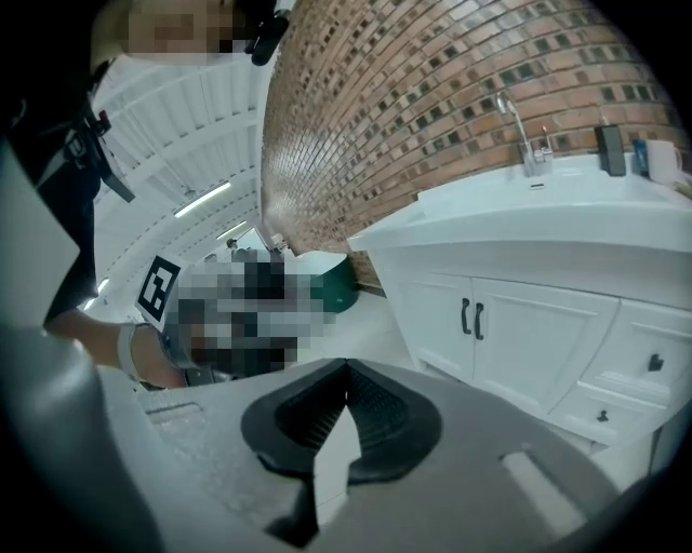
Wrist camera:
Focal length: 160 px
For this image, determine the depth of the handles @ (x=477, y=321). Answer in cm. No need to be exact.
It's 33 cm away.
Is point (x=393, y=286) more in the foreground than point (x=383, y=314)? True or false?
True
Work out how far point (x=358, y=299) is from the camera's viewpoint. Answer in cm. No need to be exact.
Maybe 185 cm.
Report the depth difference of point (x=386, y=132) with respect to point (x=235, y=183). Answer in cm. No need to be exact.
My estimate is -227 cm.
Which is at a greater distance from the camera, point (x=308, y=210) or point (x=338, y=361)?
Point (x=308, y=210) is the farther one.
